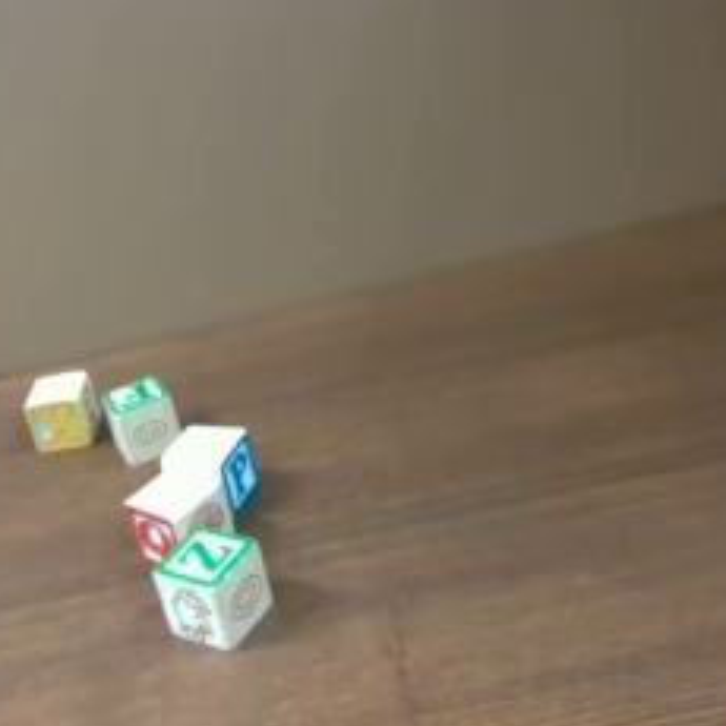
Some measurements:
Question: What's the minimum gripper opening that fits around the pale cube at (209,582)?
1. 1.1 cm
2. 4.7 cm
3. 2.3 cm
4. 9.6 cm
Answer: 2

